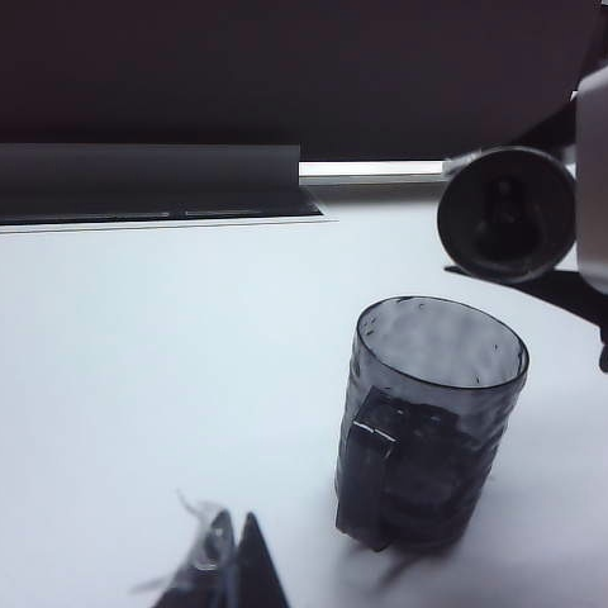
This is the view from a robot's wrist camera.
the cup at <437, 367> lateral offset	right 8.5 cm
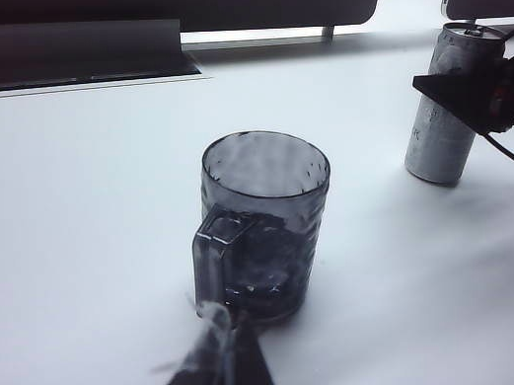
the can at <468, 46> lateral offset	right 16.6 cm
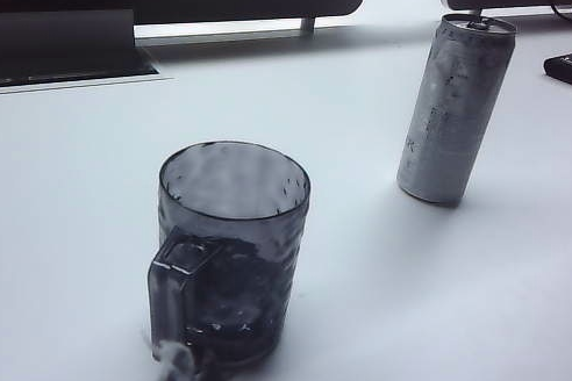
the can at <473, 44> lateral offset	right 16.7 cm
